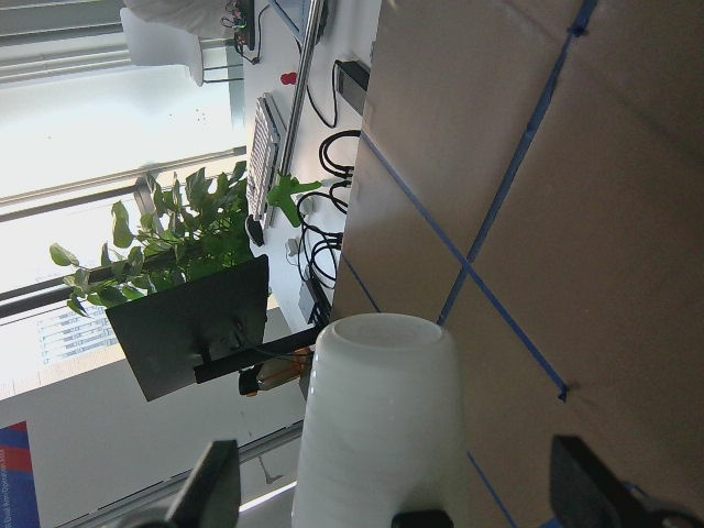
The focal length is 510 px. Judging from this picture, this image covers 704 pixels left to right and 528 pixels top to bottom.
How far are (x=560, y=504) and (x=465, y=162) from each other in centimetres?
39.3

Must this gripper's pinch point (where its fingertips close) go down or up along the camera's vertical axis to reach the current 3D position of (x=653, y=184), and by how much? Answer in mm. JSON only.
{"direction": "up", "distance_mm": 109}

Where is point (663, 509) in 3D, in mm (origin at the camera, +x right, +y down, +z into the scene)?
(246, 195, 403)

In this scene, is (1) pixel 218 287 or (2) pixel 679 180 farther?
(1) pixel 218 287

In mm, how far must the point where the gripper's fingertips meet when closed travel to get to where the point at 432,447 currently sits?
38

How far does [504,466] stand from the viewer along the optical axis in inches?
23.33

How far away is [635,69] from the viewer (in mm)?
318

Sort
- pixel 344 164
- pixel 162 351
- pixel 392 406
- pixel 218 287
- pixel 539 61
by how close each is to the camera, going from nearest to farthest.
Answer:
pixel 392 406, pixel 539 61, pixel 344 164, pixel 218 287, pixel 162 351

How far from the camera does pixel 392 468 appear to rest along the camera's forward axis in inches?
7.38

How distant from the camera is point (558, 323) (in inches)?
17.53

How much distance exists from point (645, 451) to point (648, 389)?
57 mm

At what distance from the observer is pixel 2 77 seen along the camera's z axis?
3.000 metres

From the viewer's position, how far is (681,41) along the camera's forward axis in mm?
289

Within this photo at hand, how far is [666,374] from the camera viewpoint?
363 mm

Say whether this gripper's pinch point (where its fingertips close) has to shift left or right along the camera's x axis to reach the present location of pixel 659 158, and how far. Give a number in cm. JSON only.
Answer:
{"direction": "right", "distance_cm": 18.0}

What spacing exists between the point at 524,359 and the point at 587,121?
0.240m

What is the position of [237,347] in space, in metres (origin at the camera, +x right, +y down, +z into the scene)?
(-0.286, 0.202, 1.247)

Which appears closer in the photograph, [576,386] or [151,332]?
[576,386]

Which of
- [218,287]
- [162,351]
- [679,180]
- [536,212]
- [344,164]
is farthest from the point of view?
[162,351]

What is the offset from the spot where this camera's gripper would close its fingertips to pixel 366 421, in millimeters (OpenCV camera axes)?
(-7, 1, 29)

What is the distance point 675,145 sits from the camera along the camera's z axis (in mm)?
310

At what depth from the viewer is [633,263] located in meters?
0.361

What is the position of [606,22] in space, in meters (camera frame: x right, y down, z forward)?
(0.162, -0.155, 0.326)

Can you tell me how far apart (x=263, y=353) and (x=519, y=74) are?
0.944 m

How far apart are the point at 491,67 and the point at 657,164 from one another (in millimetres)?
164

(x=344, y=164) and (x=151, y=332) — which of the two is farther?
(x=151, y=332)

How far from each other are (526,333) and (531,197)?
136 millimetres
